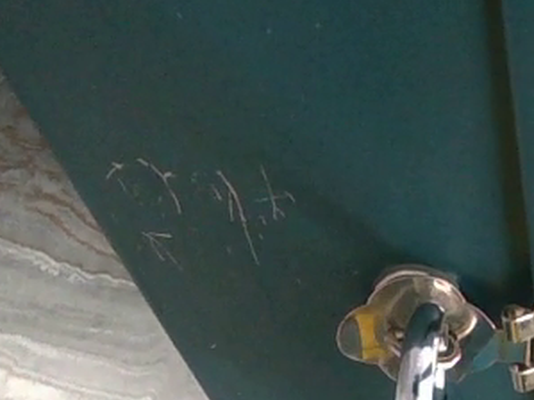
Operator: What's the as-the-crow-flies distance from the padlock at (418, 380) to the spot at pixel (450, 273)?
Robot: 1.4cm
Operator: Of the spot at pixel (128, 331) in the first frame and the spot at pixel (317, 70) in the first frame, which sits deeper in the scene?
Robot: the spot at pixel (128, 331) in the first frame
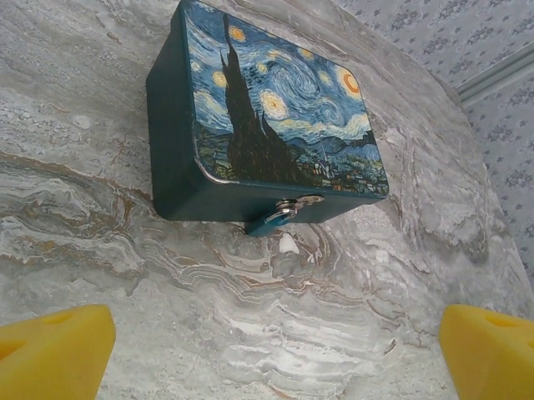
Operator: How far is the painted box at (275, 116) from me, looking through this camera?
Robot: 21.5cm
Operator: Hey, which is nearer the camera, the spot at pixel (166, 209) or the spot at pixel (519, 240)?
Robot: the spot at pixel (166, 209)
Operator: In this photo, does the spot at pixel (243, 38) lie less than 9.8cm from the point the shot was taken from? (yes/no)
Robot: no
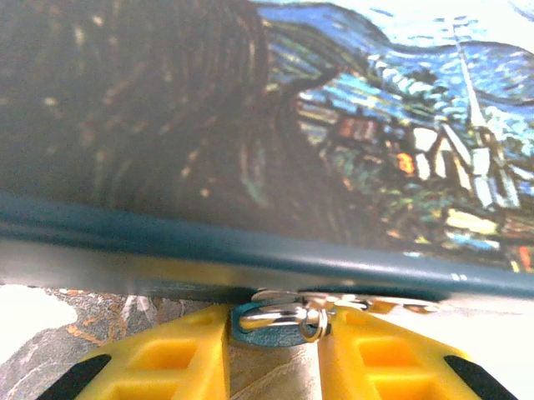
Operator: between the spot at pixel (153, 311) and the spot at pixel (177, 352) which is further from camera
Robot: the spot at pixel (153, 311)
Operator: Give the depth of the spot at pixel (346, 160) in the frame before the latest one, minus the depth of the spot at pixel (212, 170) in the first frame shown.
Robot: 15.7cm
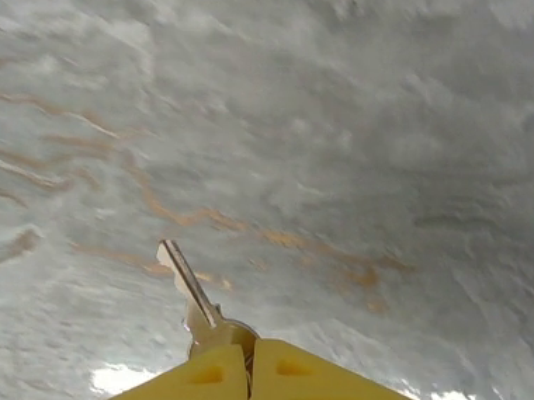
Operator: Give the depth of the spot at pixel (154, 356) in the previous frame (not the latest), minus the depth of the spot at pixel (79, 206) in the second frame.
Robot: -12.4cm
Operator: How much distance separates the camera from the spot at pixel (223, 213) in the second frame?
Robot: 22.7cm
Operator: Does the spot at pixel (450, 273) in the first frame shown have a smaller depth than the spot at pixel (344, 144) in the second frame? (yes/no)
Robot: yes
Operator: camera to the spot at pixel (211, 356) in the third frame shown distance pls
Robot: 6.3cm
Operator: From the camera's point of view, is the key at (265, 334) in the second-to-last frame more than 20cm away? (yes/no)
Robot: no
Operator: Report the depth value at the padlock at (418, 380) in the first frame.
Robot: 7.9cm
